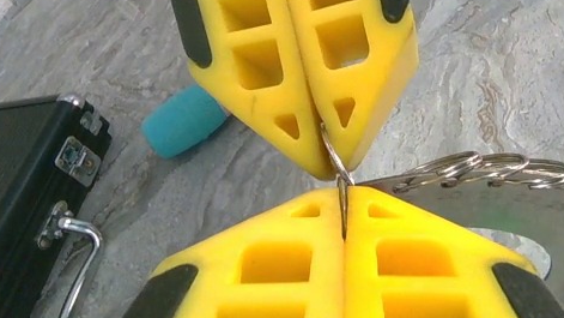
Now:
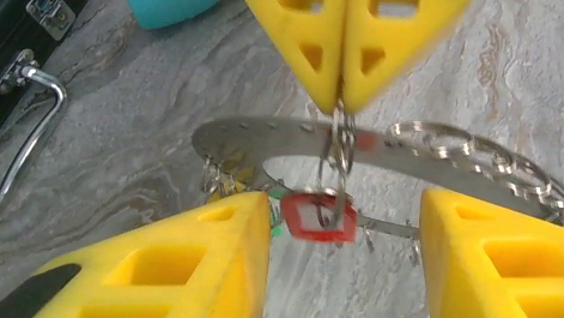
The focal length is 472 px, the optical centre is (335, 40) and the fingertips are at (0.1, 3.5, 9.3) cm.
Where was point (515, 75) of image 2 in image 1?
[515, 124]
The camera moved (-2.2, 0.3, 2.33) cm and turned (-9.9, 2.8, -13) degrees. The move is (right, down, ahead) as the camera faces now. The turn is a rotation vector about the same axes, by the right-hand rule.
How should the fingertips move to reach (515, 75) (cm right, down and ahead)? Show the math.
Same point in image 1: (515, 124)
Lens distortion: small
With the camera's turn undone = (515, 124) rotated by (9.9, -2.8, 13) degrees = (472, 76)
Parallax in x = 472 − 515 = -43 px
Pixels from centre = 472 − 335 = 137 px
Depth = (focal length × move right − pixels from centre × move ahead) ÷ parallax = (472 × (-2.2) − 137 × 2.33) ÷ (-43) = (-1038.4 − 319.21) ÷ (-43) = -1357.61 ÷ (-43) = 31.6 cm
Right of the camera ≈ 12.2 cm
Down from the camera ≈ 2.3 cm
From the fingertips = (right, down, depth) − fingertips = (12.2, 2.3, 31.6) − (0.1, 3.5, 9.3) = (12.1, -1.2, 22.3) cm
Between the fingers? no
